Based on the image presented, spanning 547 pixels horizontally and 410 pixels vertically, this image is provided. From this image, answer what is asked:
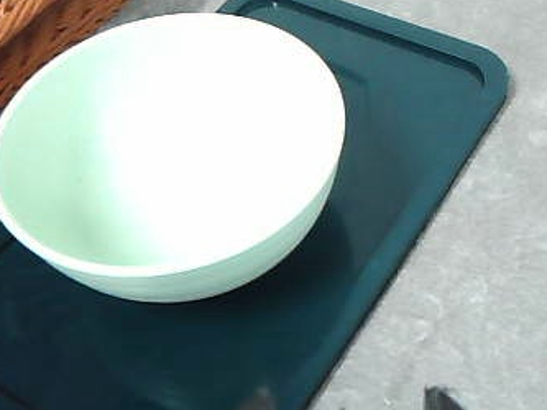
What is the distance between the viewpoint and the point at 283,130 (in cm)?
32.4

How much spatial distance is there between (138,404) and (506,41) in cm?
25.5

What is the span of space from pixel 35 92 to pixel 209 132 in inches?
2.89

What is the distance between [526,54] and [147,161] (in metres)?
0.197

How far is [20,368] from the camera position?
301 millimetres

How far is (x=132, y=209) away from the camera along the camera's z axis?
0.332 m

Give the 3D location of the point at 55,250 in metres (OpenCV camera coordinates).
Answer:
(-0.080, 0.017, 0.284)

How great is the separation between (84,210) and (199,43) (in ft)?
0.285

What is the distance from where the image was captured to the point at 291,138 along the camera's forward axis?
320 mm

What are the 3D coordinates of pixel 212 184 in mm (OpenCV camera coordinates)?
(-27, -9, 336)

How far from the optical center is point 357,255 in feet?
1.020

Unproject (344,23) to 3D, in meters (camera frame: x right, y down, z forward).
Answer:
(0.038, -0.097, 0.400)

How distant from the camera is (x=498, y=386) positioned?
0.271 metres

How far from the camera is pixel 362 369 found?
28.3cm

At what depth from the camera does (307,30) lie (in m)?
0.402

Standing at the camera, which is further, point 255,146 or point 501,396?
point 255,146

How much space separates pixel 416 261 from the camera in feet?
1.016

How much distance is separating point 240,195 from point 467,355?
11.9 cm

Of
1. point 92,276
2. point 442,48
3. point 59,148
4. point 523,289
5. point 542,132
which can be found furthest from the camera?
point 442,48

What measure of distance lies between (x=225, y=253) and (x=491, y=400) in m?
0.113

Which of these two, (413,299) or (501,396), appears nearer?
(501,396)

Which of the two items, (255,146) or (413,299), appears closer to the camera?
(413,299)

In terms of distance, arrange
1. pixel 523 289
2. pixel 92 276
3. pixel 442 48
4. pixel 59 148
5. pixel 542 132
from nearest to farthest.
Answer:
pixel 92 276
pixel 523 289
pixel 59 148
pixel 542 132
pixel 442 48
